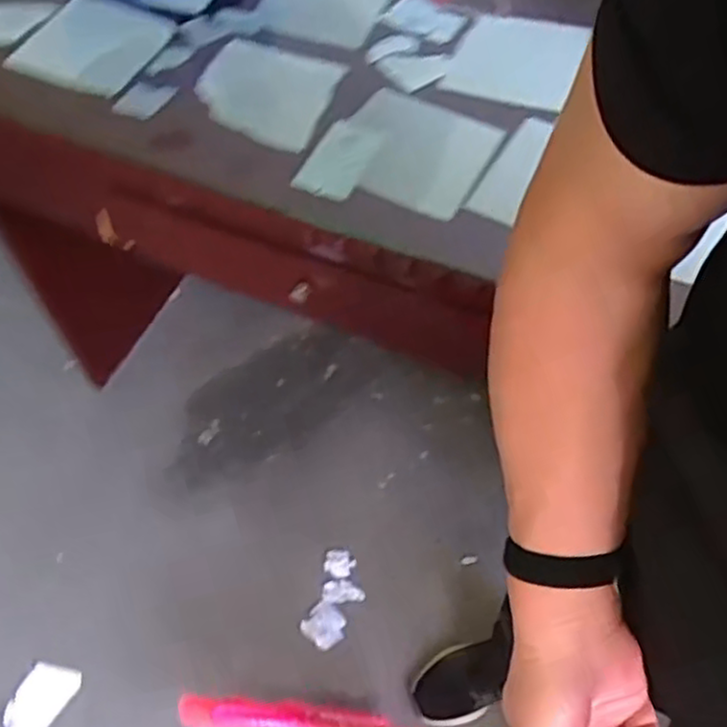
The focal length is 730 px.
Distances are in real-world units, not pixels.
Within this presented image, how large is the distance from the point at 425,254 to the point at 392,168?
142 millimetres

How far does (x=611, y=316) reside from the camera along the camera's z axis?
1.274 ft

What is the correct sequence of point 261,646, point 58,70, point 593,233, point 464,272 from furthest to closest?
1. point 261,646
2. point 58,70
3. point 464,272
4. point 593,233

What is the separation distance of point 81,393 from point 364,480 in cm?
65.5

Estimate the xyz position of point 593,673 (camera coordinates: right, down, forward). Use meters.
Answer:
(0.145, 0.196, 0.441)

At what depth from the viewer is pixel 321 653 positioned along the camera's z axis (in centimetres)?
125.2

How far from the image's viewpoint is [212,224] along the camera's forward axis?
3.116 ft

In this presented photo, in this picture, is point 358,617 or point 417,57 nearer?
point 417,57

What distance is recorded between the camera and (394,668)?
122.7 cm

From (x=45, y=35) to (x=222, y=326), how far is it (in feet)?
2.454

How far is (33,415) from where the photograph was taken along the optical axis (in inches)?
61.02

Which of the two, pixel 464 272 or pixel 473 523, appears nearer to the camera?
pixel 464 272

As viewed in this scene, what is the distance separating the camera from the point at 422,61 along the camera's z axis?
1002mm

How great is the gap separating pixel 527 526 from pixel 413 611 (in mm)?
949

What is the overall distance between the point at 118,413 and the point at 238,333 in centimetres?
32.6

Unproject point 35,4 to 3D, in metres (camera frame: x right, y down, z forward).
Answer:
(-0.458, -0.494, 1.080)

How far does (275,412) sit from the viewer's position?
1586mm

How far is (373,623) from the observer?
50.95 inches

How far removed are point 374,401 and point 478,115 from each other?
76.3 centimetres

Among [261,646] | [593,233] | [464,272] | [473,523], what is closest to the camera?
[593,233]

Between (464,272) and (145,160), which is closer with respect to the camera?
(464,272)

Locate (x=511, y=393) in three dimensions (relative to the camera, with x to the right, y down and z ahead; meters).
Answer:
(0.083, 0.019, 0.411)

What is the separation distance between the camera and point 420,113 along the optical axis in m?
0.941
